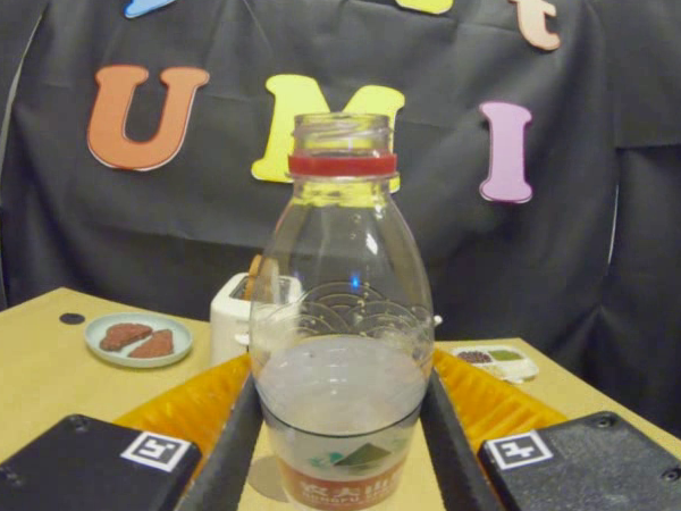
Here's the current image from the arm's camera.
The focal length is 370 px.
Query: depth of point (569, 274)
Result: roughly 94.3 centimeters
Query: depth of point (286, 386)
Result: roughly 10.6 centimeters
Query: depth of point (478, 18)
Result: roughly 82.4 centimeters
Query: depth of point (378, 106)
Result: roughly 82.1 centimeters
